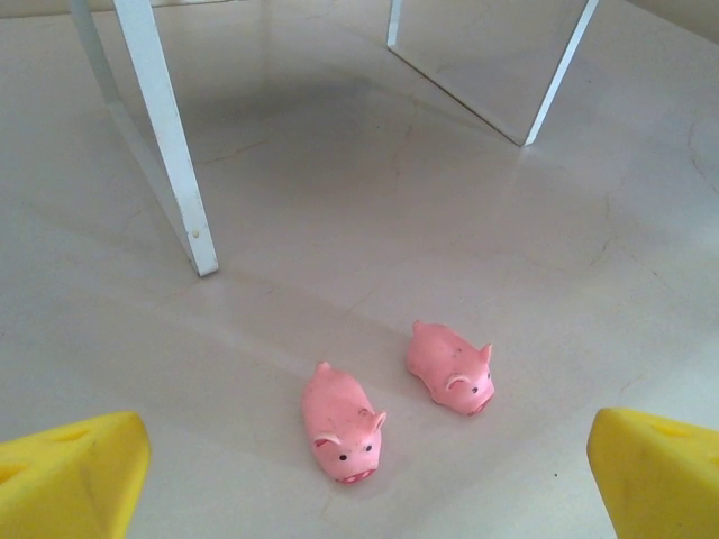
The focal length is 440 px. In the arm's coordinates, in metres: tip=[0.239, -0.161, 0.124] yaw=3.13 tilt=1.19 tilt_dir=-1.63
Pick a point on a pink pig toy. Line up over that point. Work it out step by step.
Pink pig toy: at (343, 426)
Where the gripper would land: below the picture
Gap right in the picture ≈ 0.001 m
Gap up in the picture ≈ 0.038 m
Picture right, in the arm's axes = (cos(yaw), sin(yaw)) = (cos(3.13), sin(3.13)) = (-1.000, 0.012)
Picture up, in the arm's axes = (-sin(yaw), cos(yaw)) = (-0.012, -1.000)
Move = gap right * picture right + gap up * picture up = 0.001 * (-1.000, 0.012) + 0.038 * (-0.012, -1.000) = (-0.001, -0.038) m
Goal = tip + move = (0.239, -0.161) + (-0.001, -0.038) = (0.238, -0.199) m
Distance to move = sqrt((-0.001)^2 + (-0.038)^2) = 0.038 m
Lined up already (within 0.02 m)? 0.038 >= 0.02, so no
